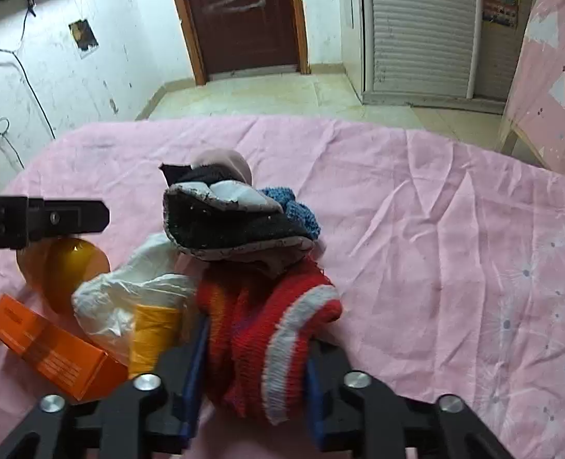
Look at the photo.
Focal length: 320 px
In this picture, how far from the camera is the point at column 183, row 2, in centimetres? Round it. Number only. 180
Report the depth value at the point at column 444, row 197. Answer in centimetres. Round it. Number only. 17
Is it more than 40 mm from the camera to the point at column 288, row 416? Yes.
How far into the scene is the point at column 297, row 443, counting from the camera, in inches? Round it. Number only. 4
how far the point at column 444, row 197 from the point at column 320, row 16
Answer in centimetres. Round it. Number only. 234
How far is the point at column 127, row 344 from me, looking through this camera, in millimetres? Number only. 107
